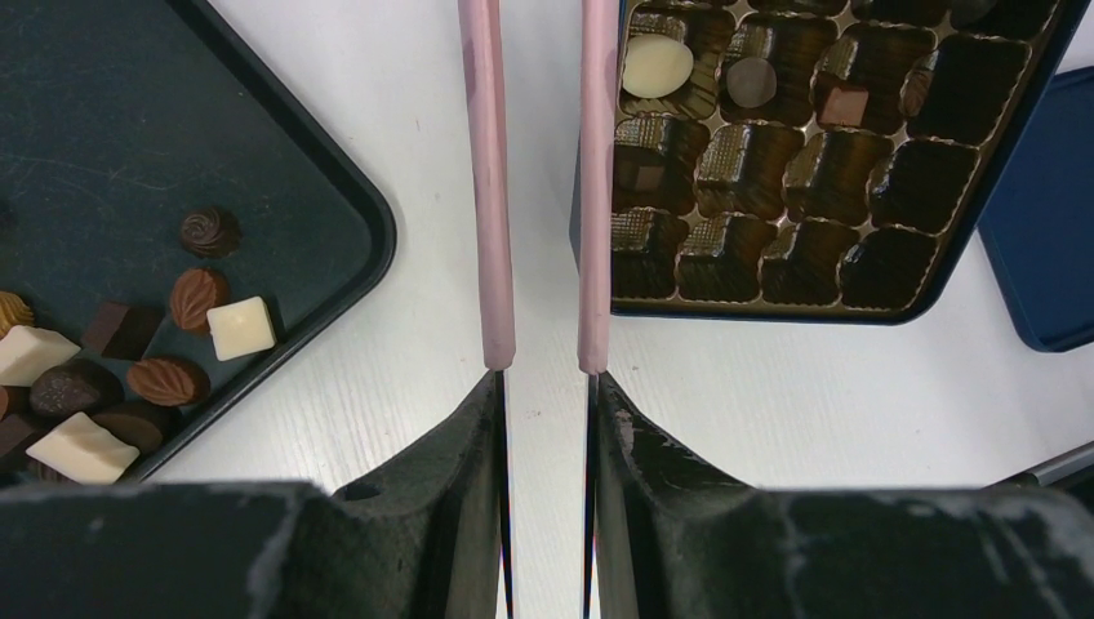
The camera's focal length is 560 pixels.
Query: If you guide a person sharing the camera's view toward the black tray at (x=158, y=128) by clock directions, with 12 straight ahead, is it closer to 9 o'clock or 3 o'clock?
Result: 9 o'clock
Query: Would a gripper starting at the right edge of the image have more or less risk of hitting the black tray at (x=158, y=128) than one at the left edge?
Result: less
